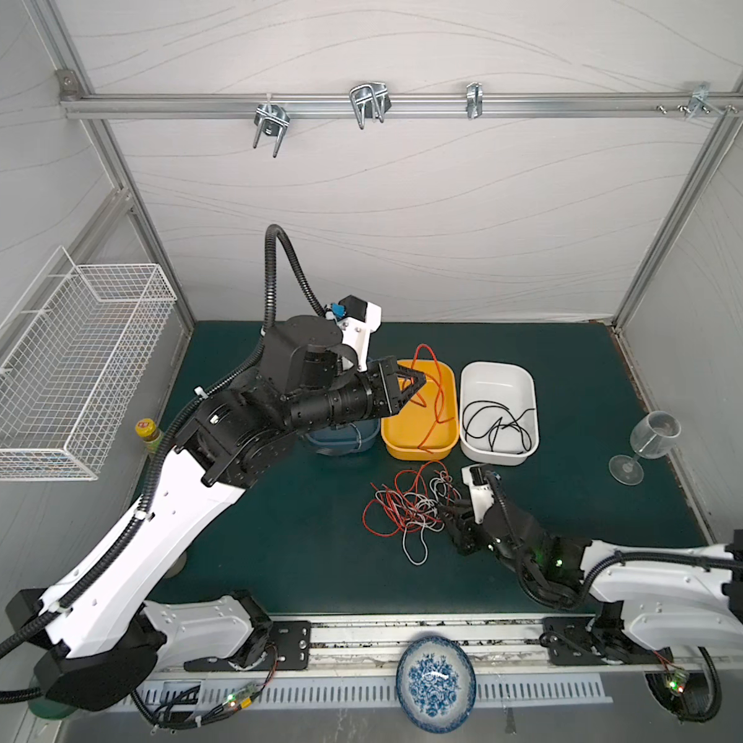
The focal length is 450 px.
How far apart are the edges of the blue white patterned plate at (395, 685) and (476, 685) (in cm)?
12.2
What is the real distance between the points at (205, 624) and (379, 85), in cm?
86.0
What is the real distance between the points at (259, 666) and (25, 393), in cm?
55.1
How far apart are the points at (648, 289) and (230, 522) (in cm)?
113.8
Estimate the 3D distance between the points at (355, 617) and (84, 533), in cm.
51.8
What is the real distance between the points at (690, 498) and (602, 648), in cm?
41.5
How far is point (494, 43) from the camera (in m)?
0.765
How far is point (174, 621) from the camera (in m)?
0.511
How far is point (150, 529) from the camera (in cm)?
38.6
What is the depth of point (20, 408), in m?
0.649
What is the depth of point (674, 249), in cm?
105.5
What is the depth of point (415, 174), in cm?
93.1
